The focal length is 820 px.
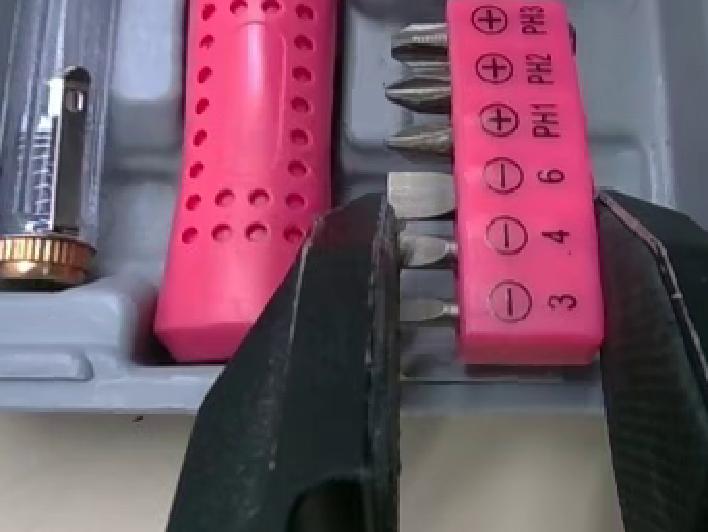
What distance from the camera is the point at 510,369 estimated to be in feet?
0.30

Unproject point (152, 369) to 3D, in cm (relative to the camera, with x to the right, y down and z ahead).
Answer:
(-2.4, 1.2, 10.3)

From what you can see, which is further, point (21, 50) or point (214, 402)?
point (21, 50)

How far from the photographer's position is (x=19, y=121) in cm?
11.8

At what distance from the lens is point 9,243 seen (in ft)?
0.36

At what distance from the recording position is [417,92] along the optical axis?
10.8cm

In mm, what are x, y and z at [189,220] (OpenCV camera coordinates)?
(-21, -6, 108)

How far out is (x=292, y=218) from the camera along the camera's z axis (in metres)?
0.10

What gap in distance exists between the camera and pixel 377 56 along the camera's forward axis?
119 millimetres

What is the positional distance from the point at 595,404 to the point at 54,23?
0.304 feet

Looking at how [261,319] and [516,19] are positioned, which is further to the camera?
[516,19]

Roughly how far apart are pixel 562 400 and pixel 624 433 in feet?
0.04

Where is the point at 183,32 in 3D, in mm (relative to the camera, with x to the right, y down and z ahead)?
(-26, -35, 125)

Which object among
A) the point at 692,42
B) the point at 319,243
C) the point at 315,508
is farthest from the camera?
the point at 692,42

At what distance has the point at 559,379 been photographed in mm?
93

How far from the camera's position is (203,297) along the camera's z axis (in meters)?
0.10

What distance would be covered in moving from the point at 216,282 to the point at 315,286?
1.21 inches

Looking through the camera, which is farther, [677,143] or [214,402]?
[677,143]

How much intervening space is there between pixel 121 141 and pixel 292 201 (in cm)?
3.1

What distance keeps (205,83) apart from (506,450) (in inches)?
2.55

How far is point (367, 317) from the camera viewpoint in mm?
72

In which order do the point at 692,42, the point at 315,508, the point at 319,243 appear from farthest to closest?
the point at 692,42 → the point at 319,243 → the point at 315,508
